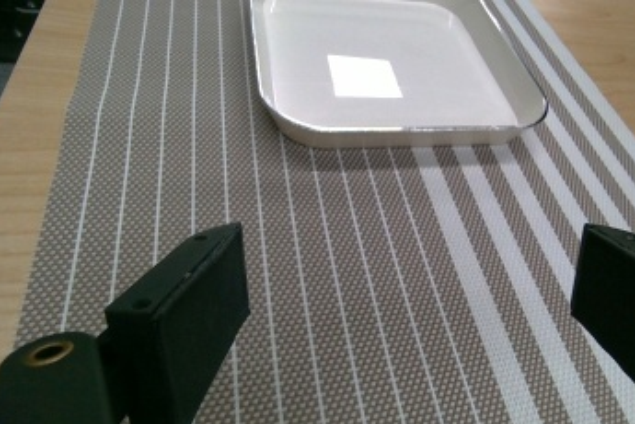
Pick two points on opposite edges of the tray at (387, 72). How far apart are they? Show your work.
Actual size ~ 15.1 cm
Edge pixels: (258, 73), (529, 73)
Apparent size = 529 - 258 = 271 px
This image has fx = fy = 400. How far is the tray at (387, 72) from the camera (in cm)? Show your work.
Distance = focal length * actual size / apparent size = 400 * 15.1 / 271 = 22.3 cm
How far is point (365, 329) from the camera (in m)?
0.14
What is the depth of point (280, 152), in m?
0.18
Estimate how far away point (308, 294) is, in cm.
14.8
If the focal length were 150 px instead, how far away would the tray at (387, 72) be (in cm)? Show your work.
Distance = focal length * actual size / apparent size = 150 * 15.1 / 271 = 8.4 cm
